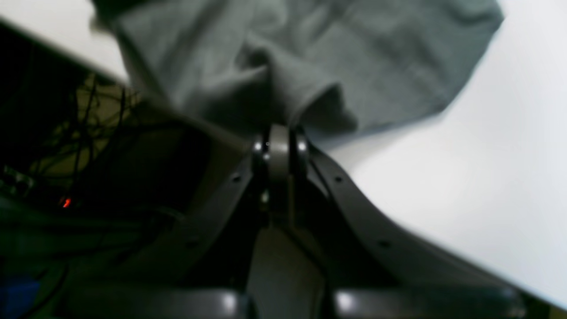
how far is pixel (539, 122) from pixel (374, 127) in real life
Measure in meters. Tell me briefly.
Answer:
Estimated: 0.203 m.
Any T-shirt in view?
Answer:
Yes.
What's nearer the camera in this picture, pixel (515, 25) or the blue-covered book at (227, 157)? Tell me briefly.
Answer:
I can't answer that: there isn't a blue-covered book in the photo.
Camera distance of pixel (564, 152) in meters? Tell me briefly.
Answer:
It's about 0.241 m away.
